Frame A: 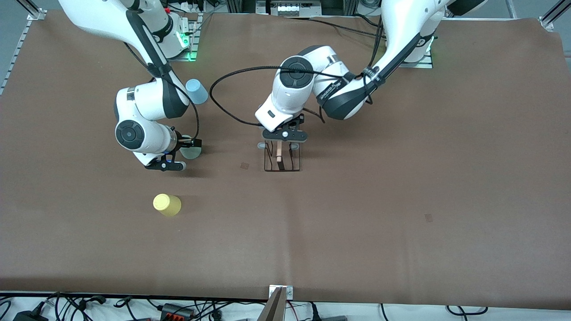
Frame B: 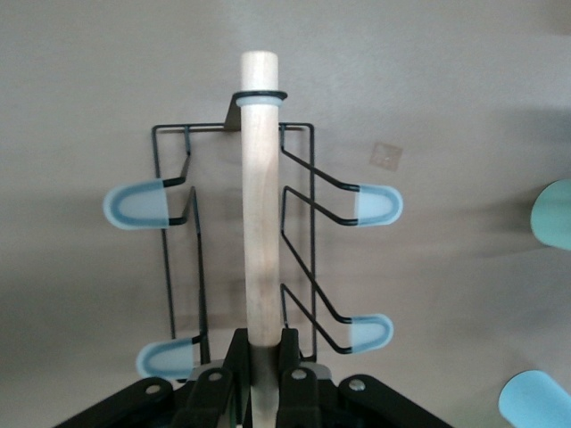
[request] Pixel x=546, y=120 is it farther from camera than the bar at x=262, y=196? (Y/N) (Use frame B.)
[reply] Y
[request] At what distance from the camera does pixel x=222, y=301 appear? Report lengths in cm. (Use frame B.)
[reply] 34.2 cm
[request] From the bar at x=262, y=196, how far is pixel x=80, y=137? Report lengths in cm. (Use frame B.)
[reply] 23.8 cm
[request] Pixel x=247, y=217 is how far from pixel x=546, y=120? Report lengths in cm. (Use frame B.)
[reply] 36.7 cm
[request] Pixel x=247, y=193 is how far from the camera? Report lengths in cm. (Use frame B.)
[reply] 13.0 cm
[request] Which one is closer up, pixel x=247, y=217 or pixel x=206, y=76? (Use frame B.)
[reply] Pixel x=247, y=217
